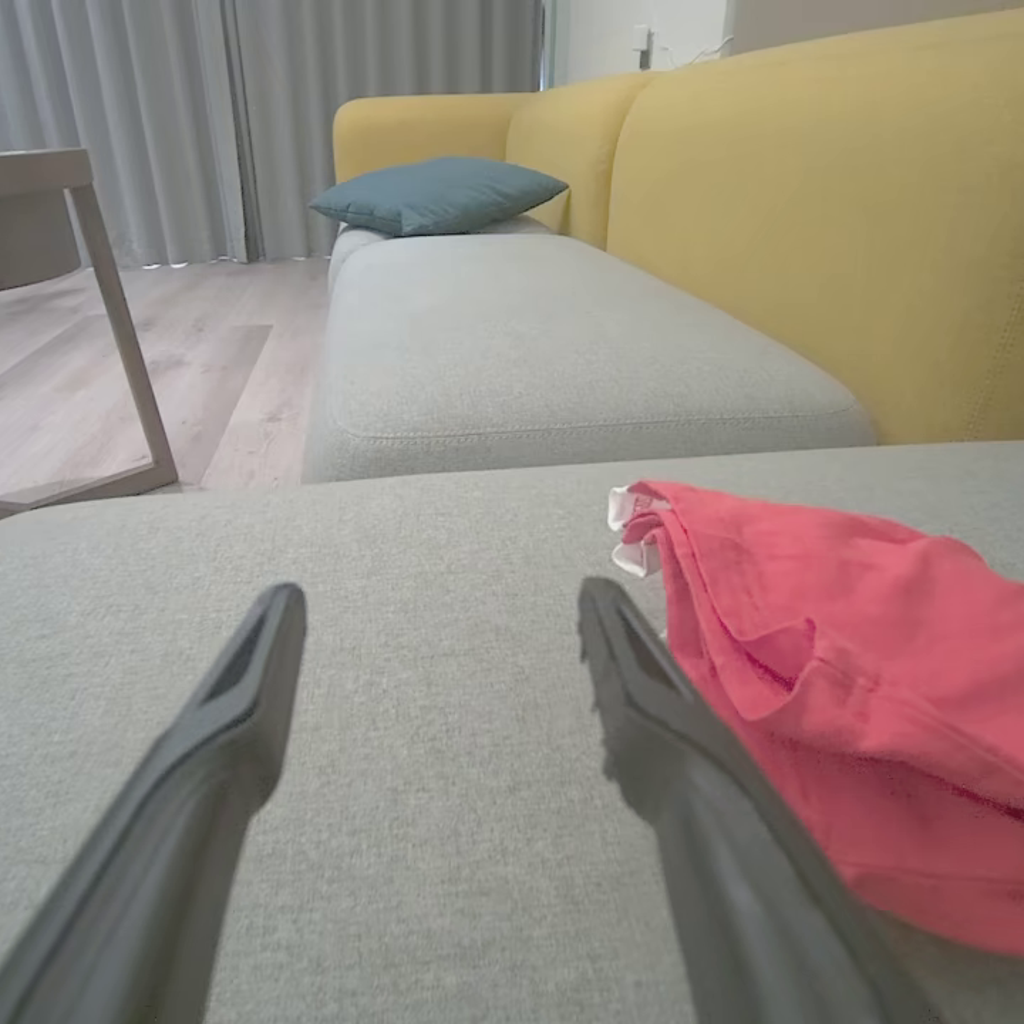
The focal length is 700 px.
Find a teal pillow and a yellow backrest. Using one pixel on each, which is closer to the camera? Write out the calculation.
Teal pillow: pixel (454, 194), depth ≈ 159.4 cm
Yellow backrest: pixel (997, 201), depth ≈ 56.5 cm
Compare the depths: 56.5 < 159.4
Answer: yellow backrest
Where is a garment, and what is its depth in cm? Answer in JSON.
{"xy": [946, 720], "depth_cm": 16.2}
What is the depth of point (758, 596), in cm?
20.2
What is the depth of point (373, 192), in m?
1.654
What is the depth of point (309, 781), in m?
0.242
